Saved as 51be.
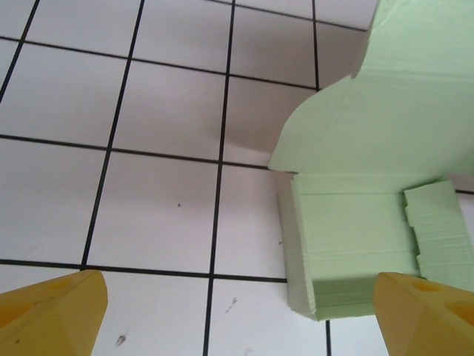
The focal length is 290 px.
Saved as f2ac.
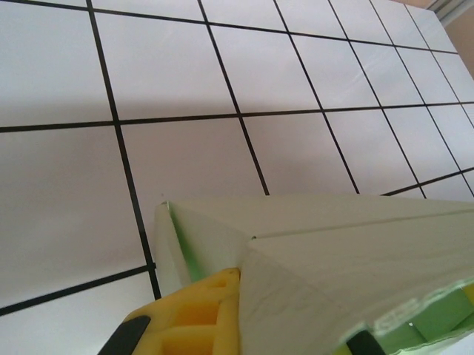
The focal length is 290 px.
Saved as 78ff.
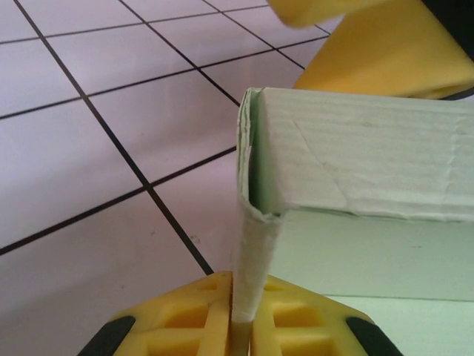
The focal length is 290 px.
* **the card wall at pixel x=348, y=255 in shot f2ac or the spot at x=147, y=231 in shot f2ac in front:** The card wall at pixel x=348, y=255 in shot f2ac.
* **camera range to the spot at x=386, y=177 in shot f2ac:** 12.0 inches.
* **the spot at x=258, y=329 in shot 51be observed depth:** 9.1 inches.
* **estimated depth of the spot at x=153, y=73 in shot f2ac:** 9.0 inches.
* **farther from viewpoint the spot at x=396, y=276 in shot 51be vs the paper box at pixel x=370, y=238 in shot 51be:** The paper box at pixel x=370, y=238 in shot 51be.
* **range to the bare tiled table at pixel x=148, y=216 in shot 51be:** 9.7 inches.
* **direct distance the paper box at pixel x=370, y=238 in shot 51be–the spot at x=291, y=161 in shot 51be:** 4.9 inches.
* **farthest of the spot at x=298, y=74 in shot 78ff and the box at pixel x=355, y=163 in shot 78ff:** The spot at x=298, y=74 in shot 78ff.
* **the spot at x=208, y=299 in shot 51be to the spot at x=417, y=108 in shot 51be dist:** 7.9 inches.
